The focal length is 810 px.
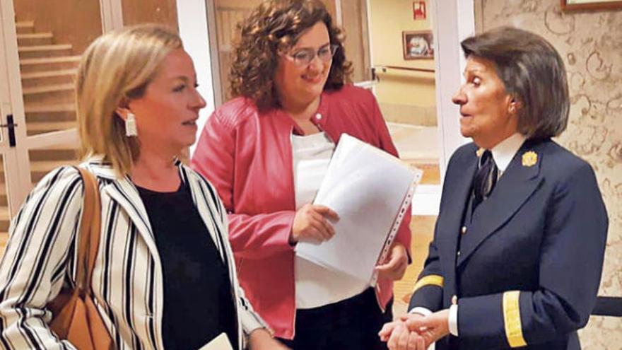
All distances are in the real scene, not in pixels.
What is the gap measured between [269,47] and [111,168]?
704mm

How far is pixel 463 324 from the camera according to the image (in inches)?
62.5

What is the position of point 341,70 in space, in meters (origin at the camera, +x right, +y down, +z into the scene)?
(0.08, -0.28, 2.16)

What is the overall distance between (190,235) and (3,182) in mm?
2848

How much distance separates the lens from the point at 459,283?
5.43 feet

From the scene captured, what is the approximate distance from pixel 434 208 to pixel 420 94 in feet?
1.51

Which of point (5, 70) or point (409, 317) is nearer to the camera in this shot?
point (409, 317)

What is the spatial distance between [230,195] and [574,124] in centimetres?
118

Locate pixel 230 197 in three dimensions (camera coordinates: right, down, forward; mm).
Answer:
(-203, 57, 2059)

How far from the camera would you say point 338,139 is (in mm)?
2078

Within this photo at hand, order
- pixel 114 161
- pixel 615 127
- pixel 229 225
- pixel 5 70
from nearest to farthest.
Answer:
pixel 114 161, pixel 229 225, pixel 615 127, pixel 5 70

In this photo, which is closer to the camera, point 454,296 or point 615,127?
point 454,296

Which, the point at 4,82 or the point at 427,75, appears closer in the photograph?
the point at 427,75

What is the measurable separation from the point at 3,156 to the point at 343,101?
2355mm

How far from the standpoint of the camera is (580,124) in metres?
2.57

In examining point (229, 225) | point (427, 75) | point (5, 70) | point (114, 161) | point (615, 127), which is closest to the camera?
point (114, 161)

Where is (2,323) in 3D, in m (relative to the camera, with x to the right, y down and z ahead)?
(-0.49, 0.23, 1.28)

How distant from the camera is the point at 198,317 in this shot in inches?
57.9

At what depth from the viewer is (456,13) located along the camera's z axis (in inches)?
111

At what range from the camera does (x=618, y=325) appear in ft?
8.63

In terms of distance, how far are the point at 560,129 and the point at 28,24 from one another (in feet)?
11.1

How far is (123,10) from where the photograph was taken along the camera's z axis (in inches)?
179

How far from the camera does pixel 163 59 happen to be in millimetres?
1445
